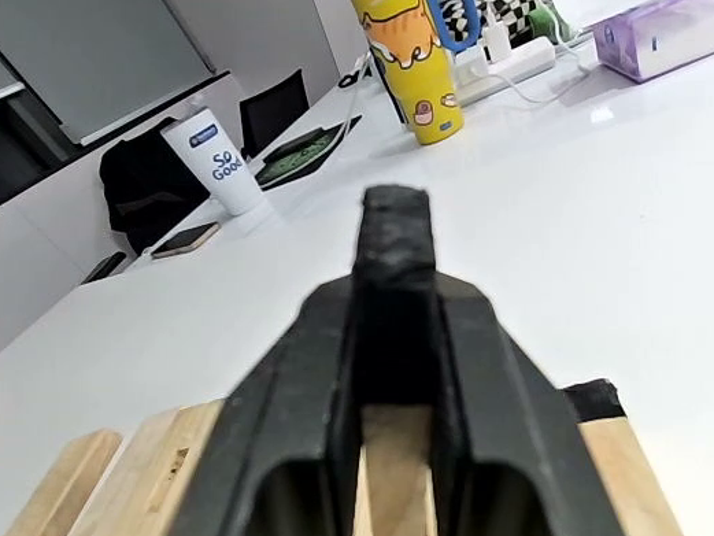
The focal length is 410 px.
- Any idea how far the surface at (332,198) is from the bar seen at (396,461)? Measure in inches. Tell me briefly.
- Approximately 20.0 inches.
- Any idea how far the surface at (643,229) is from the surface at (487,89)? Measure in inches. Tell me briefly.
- Approximately 16.9 inches.
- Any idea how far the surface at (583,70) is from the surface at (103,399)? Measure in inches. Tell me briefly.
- Approximately 25.3 inches.
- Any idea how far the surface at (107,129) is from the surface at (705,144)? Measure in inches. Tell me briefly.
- Approximately 90.7 inches.
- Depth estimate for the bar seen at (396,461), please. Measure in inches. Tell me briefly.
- 3.2 inches or so.
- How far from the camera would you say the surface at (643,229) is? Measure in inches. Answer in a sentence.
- The depth is 9.5 inches.
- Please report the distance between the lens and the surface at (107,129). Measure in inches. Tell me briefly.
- Maybe 79.6 inches.
